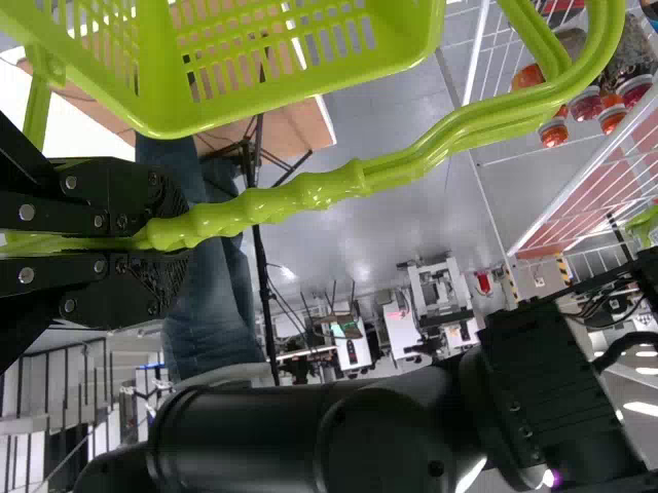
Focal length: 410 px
Q: How far does the surface at (328, 478) lie from the point of view of this shot (centimeters)?
A: roughly 19.7 cm
Q: How far does the surface at (263, 452) lie from the point of view of this shot (centimeters)?
A: roughly 22.6 cm
Q: How far does the green basket handle at (329, 187) lie from the point of view of this shot (centimeters)?
A: roughly 15.6 cm
Q: How far does the surface at (278, 455) lie from the point of view of this shot (centimeters)?
A: roughly 22.3 cm
